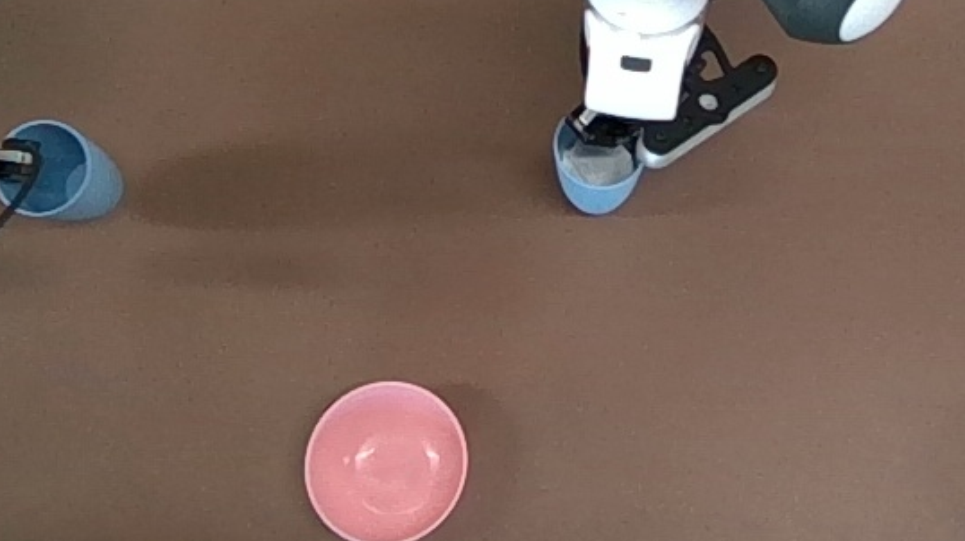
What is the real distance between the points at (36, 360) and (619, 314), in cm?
52.5
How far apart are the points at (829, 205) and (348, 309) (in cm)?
45.6
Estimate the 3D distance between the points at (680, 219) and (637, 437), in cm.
20.6
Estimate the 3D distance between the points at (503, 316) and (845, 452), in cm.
32.8
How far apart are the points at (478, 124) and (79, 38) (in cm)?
40.7
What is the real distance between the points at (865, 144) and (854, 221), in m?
0.078
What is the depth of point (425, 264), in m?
1.079
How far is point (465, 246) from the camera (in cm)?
108.5
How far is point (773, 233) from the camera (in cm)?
109.1
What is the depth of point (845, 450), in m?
1.027
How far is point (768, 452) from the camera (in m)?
1.027
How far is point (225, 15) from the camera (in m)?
1.162
